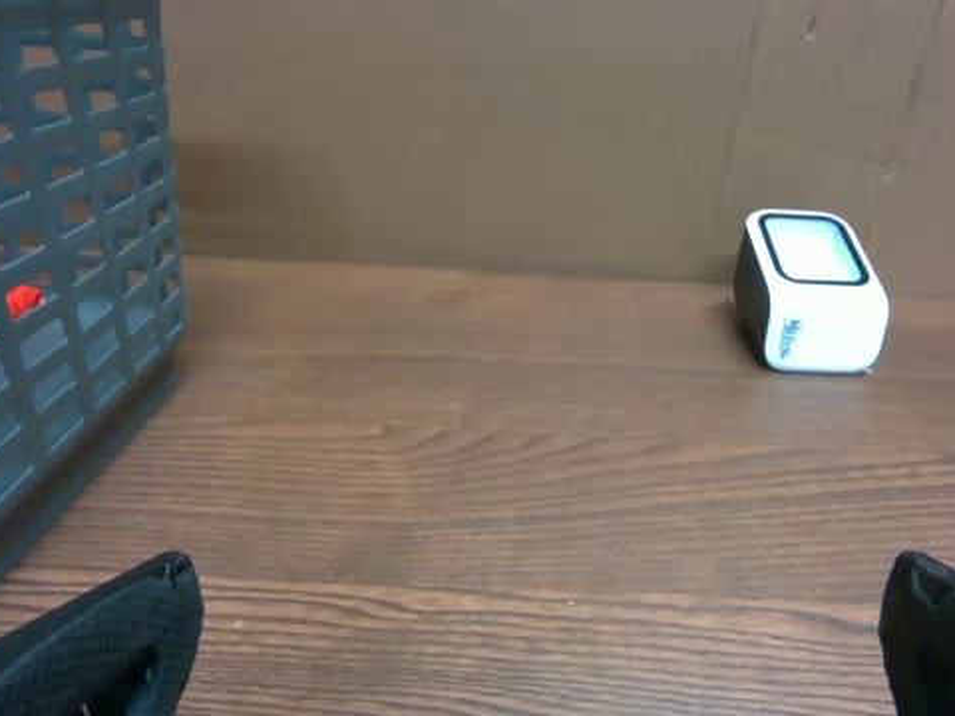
Determine whether the scanner at (812, 293) is narrower than 0.3m. Answer in JSON. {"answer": true}
Camera distance of the scanner at (812, 293), in meters? Answer in JSON. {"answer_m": 0.457}
